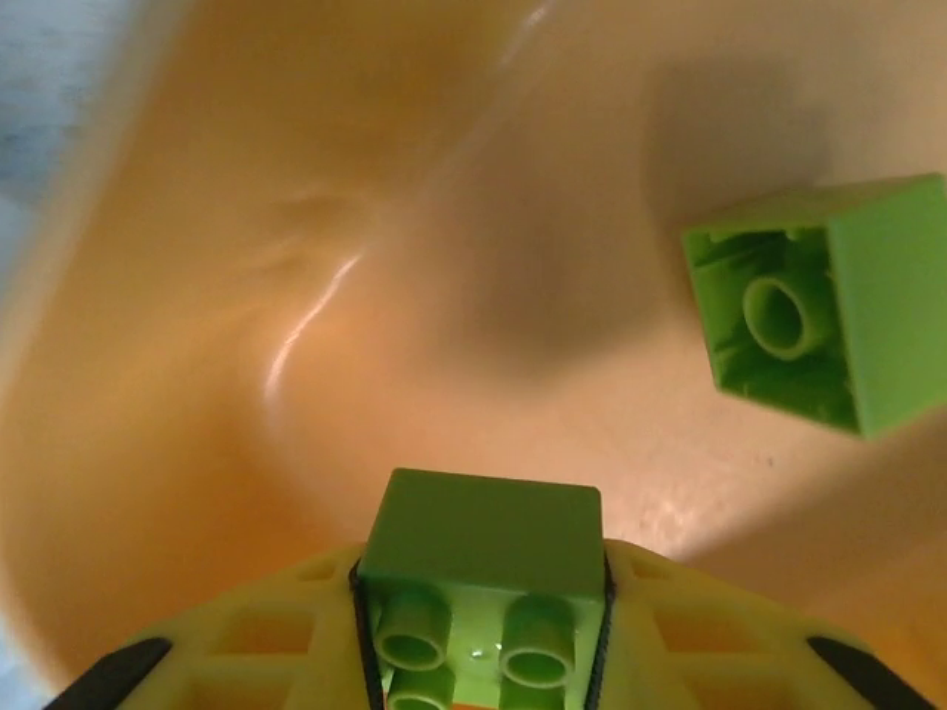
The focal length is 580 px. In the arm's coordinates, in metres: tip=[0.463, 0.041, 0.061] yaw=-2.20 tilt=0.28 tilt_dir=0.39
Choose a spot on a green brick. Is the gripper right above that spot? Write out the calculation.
Green brick: pixel (481, 570)
Going straight down, the gripper lands at: (484, 575)
Gap right in the image ≈ 0.004 m
Gap up in the image ≈ 0.014 m
Image right, in the arm's axes = (cos(yaw), sin(yaw)) = (cos(-2.20), sin(-2.20)) = (-0.589, -0.808)
Image up, in the arm's axes = (-sin(yaw), cos(yaw)) = (0.808, -0.589)
Move = gap right × image right + gap up × image up = 0.004 × (-0.589, -0.808) + 0.014 × (0.808, -0.589) = (0.009, -0.011) m
Target = tip + move = (0.463, 0.041) + (0.009, -0.011) = (0.472, 0.030) m
Distance to move = √(0.009² + (-0.011)²) = 0.014 m
Lined up (within 0.02 m)? 0.014 < 0.02, so yes
